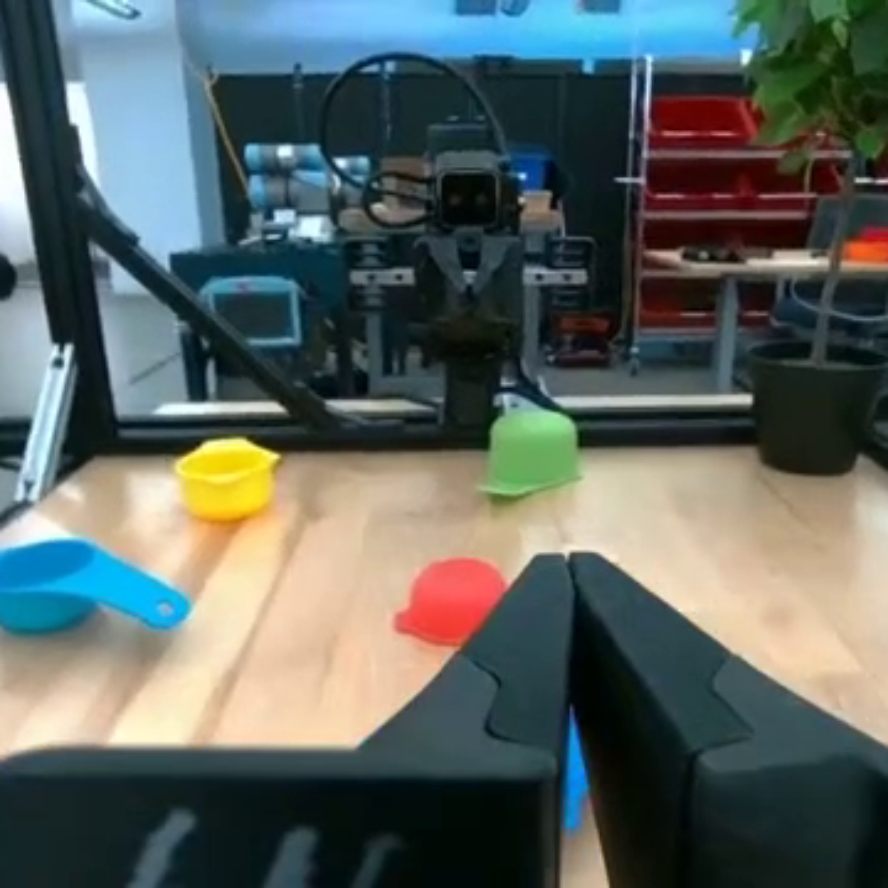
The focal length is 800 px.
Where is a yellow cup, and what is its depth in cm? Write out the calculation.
Location: (225, 469)
Endpoints: (181, 479), (272, 479)
Apparent size = 272 - 181 = 91 px
Actual size ≈ 6.6 cm
Depth = focal length · actual size / apparent size = 800 · 6.6 / 91 = 58.0 cm
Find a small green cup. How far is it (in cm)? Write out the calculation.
Location: (534, 452)
Endpoints: (489, 452), (578, 452)
Apparent size = 578 - 489 = 89 px
Actual size ≈ 7.5 cm
Depth = focal length · actual size / apparent size = 800 · 7.5 / 89 = 67.4 cm
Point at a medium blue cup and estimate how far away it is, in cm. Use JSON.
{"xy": [45, 580], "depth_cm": 46.9}
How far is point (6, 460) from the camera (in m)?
0.751
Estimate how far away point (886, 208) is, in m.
3.333
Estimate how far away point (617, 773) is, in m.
0.079
